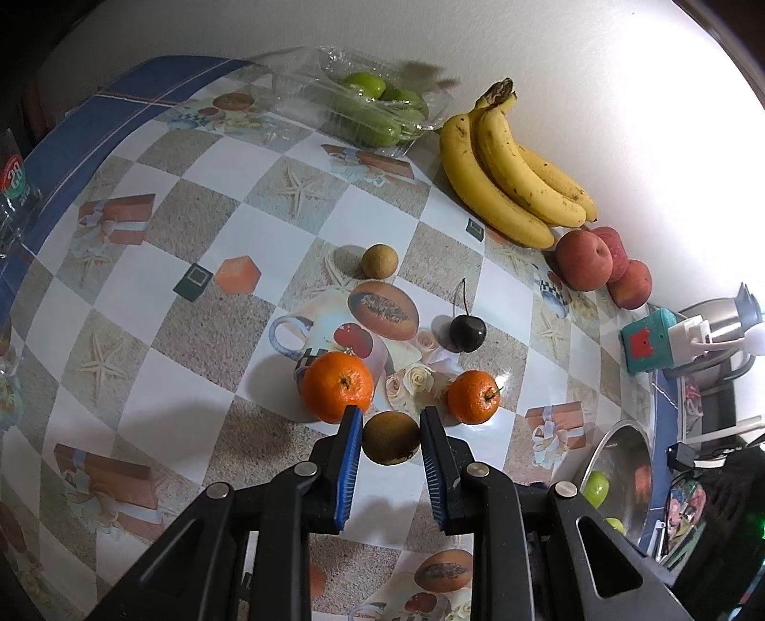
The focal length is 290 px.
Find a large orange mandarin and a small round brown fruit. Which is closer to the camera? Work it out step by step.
Large orange mandarin: at (335, 380), depth ≈ 14.7 cm
Small round brown fruit: at (391, 434), depth ≈ 11.6 cm
Compare the depths: 11.6 < 14.7
Closer to the camera: small round brown fruit
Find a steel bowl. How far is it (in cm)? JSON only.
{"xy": [622, 455], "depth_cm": 26.3}
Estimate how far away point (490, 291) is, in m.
0.244
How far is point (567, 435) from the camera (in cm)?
23.8
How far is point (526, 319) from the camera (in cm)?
25.2
